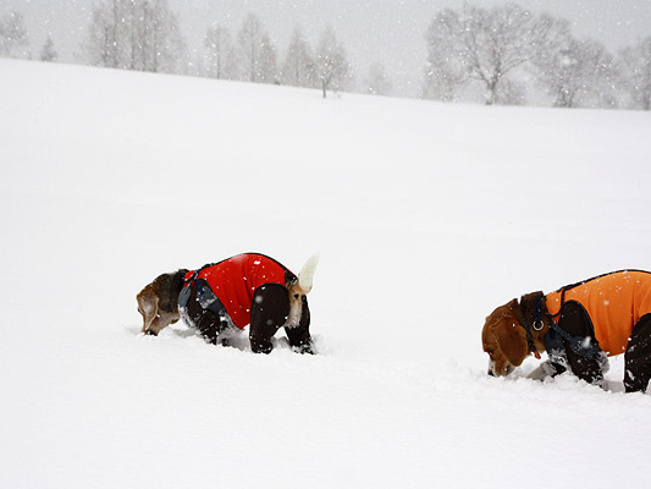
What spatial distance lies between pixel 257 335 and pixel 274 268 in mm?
671

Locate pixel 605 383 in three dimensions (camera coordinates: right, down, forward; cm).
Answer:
(225, 112, 379)

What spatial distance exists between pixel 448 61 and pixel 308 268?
4843 centimetres

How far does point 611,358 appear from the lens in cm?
508

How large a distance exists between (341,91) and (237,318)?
135 feet

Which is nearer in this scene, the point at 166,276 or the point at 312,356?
the point at 312,356

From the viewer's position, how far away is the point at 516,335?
389 centimetres

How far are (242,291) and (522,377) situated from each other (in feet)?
8.53

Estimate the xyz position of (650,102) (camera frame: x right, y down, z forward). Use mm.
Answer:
(38061, -16674, 55108)

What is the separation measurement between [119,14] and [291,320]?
2254 inches

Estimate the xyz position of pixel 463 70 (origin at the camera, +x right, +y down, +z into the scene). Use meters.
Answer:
(13.60, -17.16, 46.72)

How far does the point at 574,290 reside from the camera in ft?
12.8

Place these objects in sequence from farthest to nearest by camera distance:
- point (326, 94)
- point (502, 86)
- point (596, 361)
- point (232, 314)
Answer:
1. point (502, 86)
2. point (326, 94)
3. point (232, 314)
4. point (596, 361)

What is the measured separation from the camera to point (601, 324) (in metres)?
3.67

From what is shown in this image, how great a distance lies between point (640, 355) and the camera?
345cm

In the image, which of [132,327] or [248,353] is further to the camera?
[132,327]

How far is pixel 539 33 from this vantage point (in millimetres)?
44941

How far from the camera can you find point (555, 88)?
51.4 metres

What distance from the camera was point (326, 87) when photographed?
38.7m

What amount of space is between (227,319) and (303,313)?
739mm

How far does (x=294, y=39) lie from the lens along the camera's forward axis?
5668 centimetres

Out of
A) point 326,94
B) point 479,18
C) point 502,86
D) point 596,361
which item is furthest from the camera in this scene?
point 502,86

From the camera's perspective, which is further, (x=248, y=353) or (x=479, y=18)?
(x=479, y=18)
